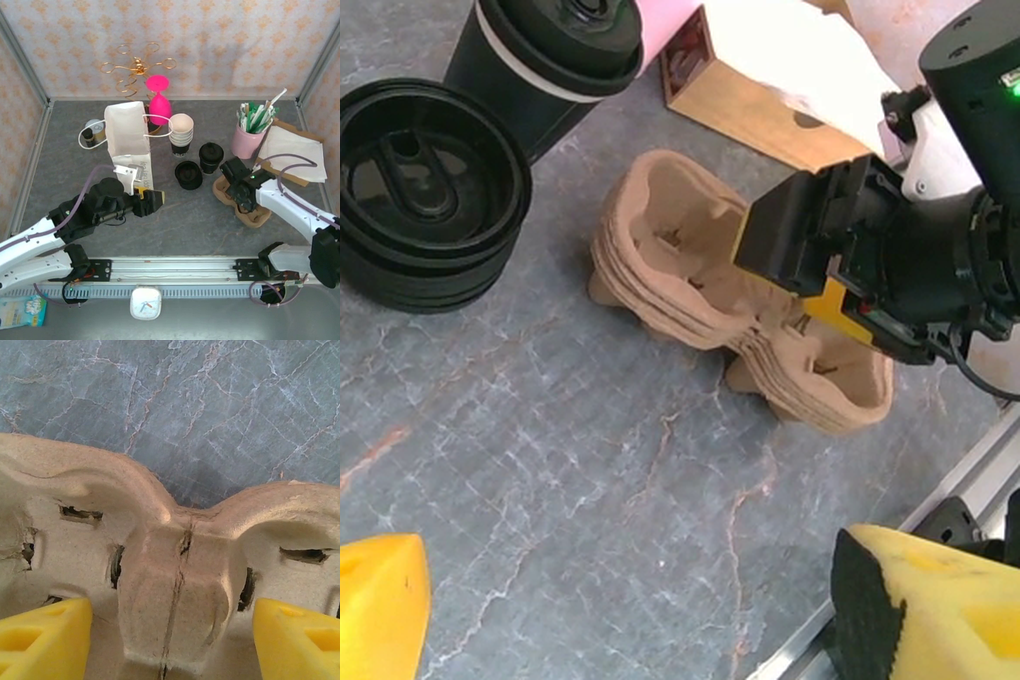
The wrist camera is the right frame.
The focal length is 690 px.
1. Which side of the fingers is the takeout coffee at pixel (553, 36) on, and how far over?
1: 3.4 cm to the left
2: 3.4 cm to the right
1
2. Measured only along the gripper's pointing direction, how far away from the fingertips is the takeout coffee at pixel (553, 36)?
1: 40.7 cm
2: 102.4 cm
3: 25.7 cm
4: 64.6 cm
3
